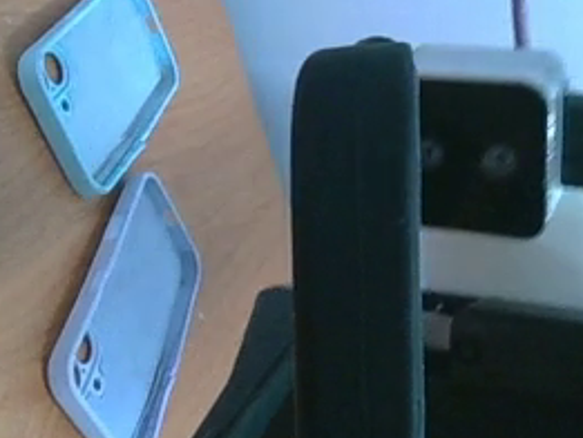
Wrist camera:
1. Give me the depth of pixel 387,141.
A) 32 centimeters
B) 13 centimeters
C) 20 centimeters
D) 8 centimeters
D
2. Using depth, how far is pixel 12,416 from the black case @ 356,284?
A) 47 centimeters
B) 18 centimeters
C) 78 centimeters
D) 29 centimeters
D
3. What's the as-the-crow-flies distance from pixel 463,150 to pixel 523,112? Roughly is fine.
2 centimeters.
